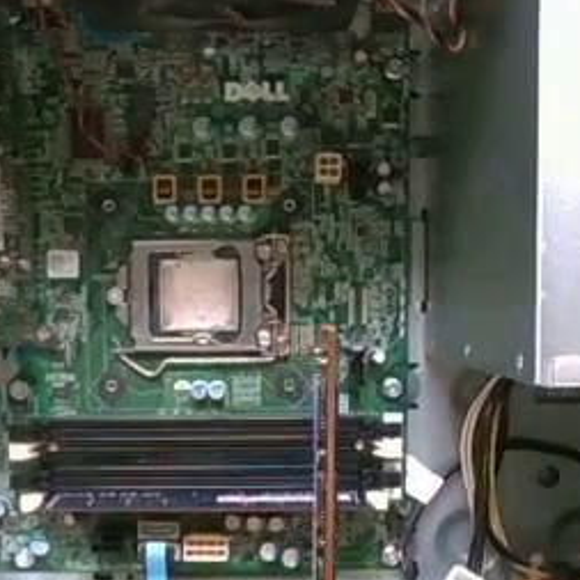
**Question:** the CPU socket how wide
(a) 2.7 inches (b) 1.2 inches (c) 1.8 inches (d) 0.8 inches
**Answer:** (c)

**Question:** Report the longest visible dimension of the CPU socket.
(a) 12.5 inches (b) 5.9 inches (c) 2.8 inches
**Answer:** (c)

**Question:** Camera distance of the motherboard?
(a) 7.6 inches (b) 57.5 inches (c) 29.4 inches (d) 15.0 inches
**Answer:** (d)

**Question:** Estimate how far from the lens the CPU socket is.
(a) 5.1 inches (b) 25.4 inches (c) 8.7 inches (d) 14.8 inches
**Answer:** (d)

